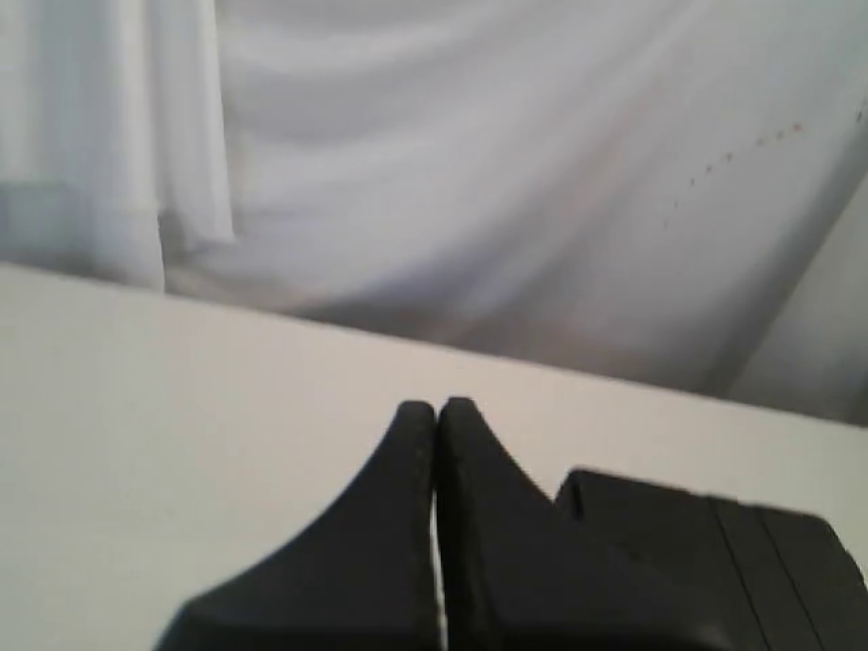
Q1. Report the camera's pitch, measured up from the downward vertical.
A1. 60 deg.

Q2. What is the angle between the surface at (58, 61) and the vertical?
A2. 3 deg.

